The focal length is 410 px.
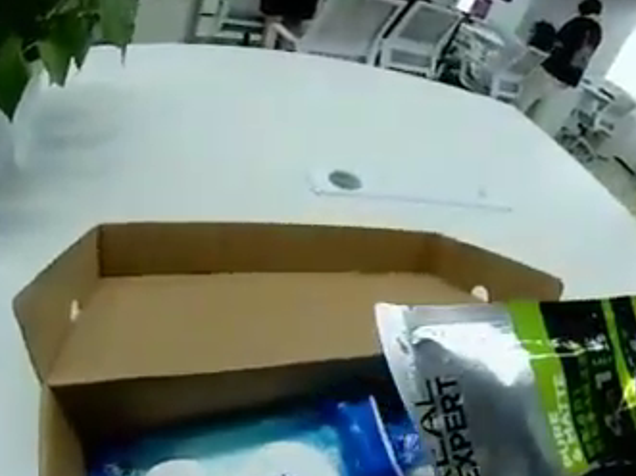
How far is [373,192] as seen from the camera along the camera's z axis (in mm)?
488

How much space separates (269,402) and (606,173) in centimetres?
465.1

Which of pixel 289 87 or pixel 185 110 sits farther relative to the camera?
pixel 289 87

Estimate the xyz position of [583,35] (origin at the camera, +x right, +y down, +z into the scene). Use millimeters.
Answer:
(1990, -1829, 2569)

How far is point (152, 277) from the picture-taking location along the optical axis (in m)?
0.29

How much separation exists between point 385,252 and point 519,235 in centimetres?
25.4

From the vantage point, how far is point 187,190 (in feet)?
1.38

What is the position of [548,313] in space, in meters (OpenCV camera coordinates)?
(0.097, 0.031, 0.151)

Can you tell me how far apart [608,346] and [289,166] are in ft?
1.36

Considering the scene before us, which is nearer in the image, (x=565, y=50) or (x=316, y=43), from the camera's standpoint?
(x=316, y=43)

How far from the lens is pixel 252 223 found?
0.31m

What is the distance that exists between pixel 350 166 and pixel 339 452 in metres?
0.40

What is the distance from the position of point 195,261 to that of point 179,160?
8.17 inches

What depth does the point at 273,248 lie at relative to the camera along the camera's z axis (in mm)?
323

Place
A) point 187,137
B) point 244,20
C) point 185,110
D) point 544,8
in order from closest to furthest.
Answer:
1. point 187,137
2. point 185,110
3. point 244,20
4. point 544,8

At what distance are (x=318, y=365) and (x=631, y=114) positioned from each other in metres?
5.40

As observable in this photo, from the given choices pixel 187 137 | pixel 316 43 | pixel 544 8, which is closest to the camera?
pixel 187 137

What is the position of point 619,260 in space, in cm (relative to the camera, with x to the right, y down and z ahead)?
(48.2, 2.1, 52.7)

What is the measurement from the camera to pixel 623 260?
53.2 centimetres

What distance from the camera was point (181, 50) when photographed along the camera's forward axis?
81.5cm

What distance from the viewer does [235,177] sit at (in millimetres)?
457

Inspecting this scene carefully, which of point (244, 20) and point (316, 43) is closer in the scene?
point (316, 43)

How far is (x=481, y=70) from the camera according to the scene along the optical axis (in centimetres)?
284.9
